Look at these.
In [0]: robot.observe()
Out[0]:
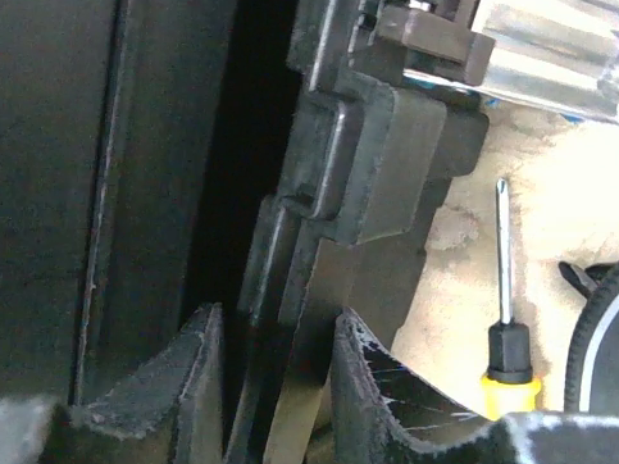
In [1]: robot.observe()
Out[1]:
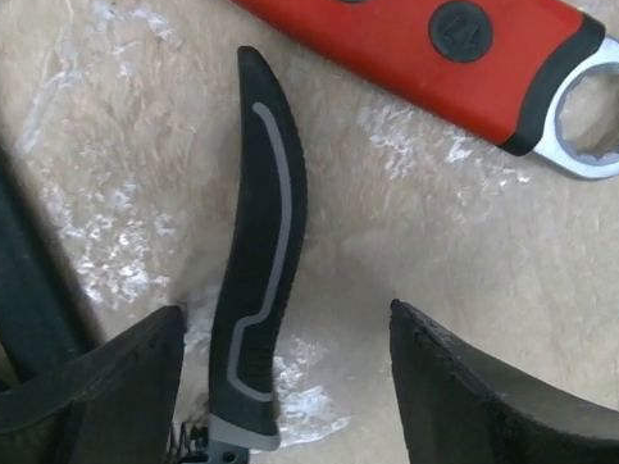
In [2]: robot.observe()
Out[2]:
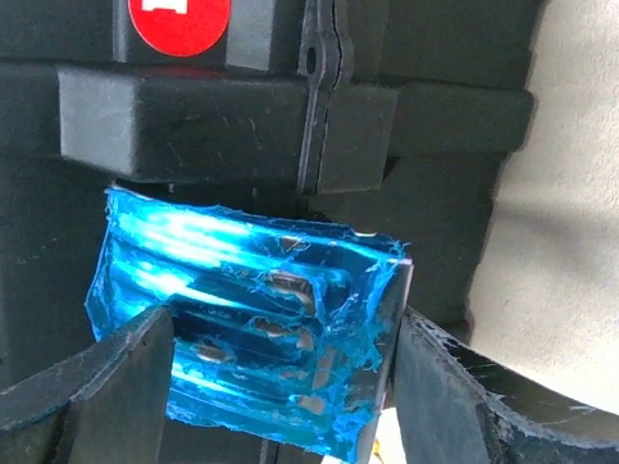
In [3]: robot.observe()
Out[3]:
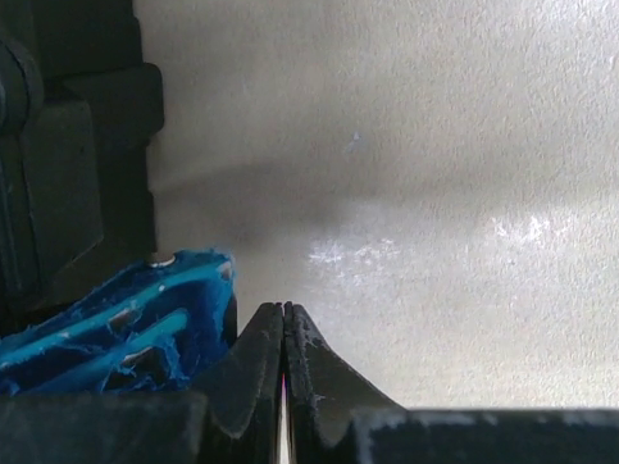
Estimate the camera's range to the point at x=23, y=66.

9.0 cm or so.

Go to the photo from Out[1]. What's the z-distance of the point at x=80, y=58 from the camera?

Maybe 13.0 cm.

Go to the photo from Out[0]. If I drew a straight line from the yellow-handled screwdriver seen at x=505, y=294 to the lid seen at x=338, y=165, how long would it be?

Around 10.7 cm.

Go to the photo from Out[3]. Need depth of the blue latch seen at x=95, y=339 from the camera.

It's roughly 10.1 cm from the lens.

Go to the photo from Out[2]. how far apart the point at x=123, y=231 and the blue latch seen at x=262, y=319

About 4.2 cm apart.

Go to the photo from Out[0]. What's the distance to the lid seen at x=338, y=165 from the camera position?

The camera is 10.9 cm from the lid seen at x=338, y=165.

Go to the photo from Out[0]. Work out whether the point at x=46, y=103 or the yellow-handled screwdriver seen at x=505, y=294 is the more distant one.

The yellow-handled screwdriver seen at x=505, y=294, it's more distant.

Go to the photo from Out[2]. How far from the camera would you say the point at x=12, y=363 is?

Roughly 16.4 cm.

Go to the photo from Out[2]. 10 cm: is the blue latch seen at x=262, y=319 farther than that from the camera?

yes

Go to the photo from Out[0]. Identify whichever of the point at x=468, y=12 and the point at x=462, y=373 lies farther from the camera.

The farther one is the point at x=462, y=373.

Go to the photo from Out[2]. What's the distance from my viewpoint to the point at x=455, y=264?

That's 22.6 cm.

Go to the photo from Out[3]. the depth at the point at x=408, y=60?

Looks like 16.4 cm.

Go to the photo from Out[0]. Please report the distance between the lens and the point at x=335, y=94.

I'd estimate 10.9 cm.

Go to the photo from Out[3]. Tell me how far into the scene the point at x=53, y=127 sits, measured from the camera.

Approximately 10.3 cm.

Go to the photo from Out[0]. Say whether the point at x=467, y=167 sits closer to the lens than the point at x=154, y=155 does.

no

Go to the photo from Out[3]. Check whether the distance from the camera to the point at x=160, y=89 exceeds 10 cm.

yes

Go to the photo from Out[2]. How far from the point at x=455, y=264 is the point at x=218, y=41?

About 13.5 cm.

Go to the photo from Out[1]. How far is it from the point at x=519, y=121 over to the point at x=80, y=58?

Approximately 10.3 cm.

